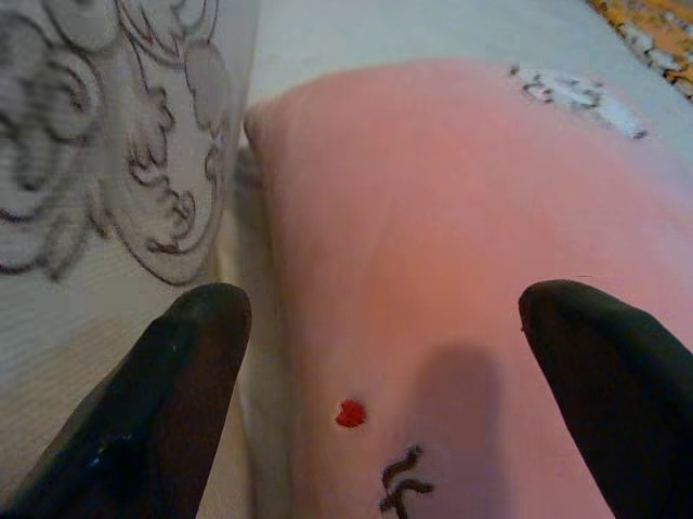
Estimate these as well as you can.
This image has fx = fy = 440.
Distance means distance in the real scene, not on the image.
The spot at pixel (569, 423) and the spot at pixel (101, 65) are twelve centimetres apart.
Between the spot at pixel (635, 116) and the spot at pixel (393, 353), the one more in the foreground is the spot at pixel (393, 353).
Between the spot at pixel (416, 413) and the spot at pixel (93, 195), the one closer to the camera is the spot at pixel (93, 195).
